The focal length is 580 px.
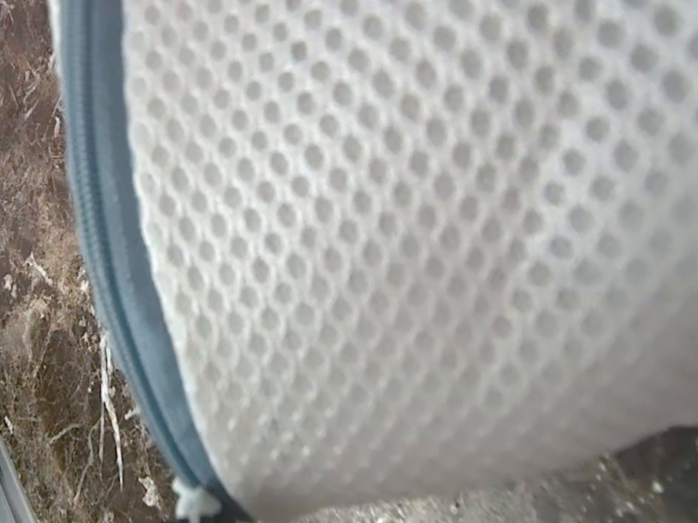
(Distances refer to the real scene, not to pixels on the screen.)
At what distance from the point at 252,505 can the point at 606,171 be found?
0.169 feet

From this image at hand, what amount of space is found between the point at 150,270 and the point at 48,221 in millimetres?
360

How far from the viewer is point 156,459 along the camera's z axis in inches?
11.02

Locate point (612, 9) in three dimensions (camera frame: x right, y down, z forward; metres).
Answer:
(0.021, -0.020, 0.056)

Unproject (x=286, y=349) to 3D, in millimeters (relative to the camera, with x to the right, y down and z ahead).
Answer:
(-7, 9, 64)

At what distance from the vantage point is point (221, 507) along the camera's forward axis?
0.079 meters

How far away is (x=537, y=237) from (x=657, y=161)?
11mm

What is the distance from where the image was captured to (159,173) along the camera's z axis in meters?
0.060

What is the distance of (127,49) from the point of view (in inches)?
2.29

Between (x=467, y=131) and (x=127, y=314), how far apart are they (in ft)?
0.132

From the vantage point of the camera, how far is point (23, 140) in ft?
1.329

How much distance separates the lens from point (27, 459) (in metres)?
0.342

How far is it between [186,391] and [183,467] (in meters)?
0.010

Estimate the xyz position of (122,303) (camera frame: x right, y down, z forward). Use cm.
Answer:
(-2.6, 0.5, 6.4)

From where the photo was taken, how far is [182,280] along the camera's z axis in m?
0.062

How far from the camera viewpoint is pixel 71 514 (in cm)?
31.1

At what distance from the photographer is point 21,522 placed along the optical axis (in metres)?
0.336

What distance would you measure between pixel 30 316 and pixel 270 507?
14.11 inches
